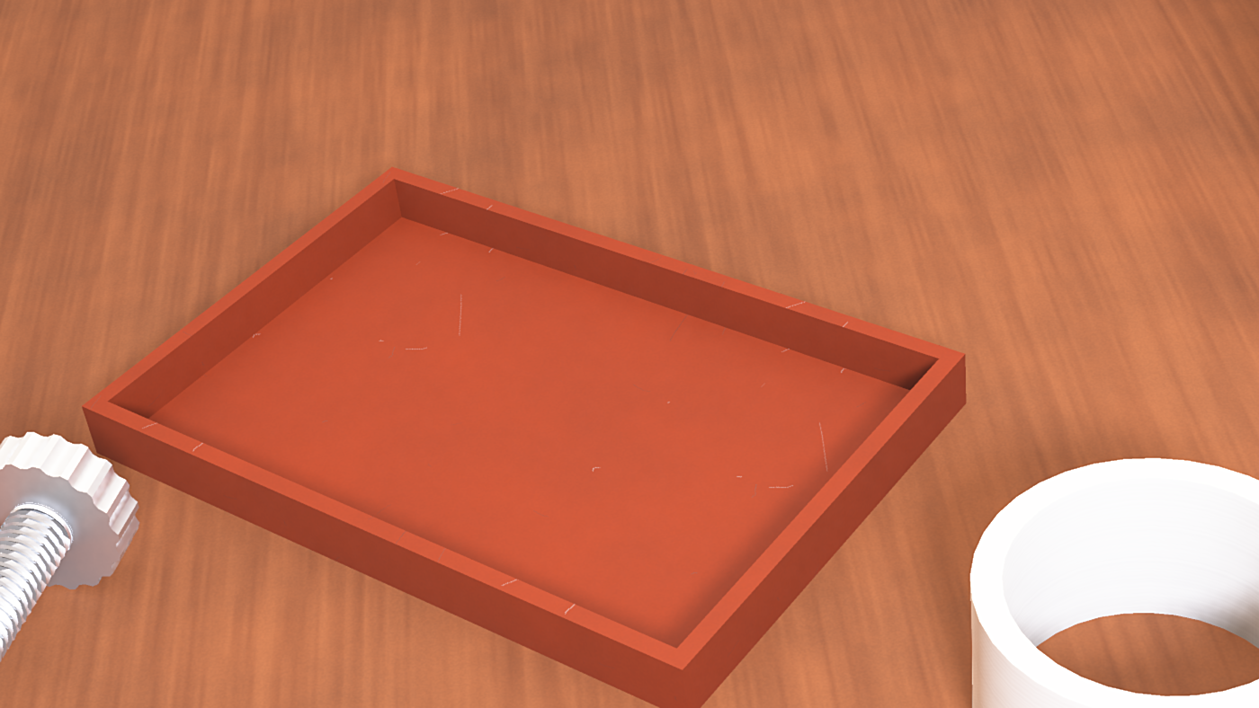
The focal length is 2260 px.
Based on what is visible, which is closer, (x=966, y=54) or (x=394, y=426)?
(x=394, y=426)

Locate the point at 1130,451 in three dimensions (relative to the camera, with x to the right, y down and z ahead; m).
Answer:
(0.146, 0.028, 0.656)

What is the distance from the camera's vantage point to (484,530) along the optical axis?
2.145ft

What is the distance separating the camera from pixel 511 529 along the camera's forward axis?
2.142ft

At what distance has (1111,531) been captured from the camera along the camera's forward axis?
1.924ft

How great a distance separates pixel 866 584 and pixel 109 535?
0.214 metres

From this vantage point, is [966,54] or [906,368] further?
[966,54]

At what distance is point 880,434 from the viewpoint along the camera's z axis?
0.645m

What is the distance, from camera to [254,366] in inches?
28.68

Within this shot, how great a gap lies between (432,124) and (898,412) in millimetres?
264

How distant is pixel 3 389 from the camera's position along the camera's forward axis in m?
0.738

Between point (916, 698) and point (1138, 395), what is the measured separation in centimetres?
14.0

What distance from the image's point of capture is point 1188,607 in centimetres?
59.9

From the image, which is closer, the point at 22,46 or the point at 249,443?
the point at 249,443

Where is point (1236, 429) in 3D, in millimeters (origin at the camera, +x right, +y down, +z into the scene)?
(177, 22, 659)

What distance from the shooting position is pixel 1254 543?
1.877ft

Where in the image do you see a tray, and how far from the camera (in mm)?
(538, 428), 688 mm

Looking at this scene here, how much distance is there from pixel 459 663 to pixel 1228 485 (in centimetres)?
21.0
